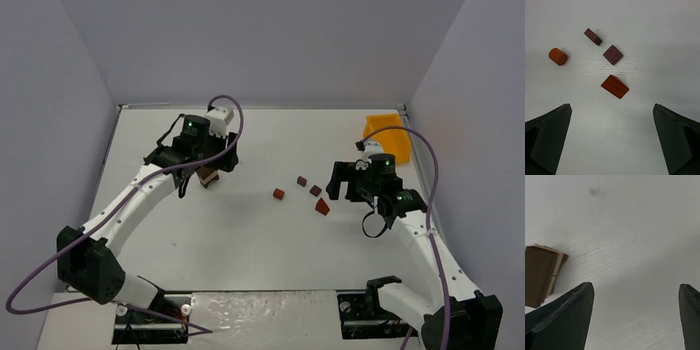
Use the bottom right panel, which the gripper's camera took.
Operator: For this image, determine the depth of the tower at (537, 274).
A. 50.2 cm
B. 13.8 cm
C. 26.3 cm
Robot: C. 26.3 cm
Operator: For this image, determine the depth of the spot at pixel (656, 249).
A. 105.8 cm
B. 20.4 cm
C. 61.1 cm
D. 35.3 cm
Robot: D. 35.3 cm
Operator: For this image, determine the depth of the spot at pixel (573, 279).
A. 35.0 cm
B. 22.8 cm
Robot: A. 35.0 cm
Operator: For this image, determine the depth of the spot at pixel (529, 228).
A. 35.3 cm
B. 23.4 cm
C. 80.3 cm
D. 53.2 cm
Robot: A. 35.3 cm
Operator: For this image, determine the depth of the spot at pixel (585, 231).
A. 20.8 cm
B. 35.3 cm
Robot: B. 35.3 cm
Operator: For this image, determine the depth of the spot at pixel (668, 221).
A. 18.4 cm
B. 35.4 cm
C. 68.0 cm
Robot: B. 35.4 cm
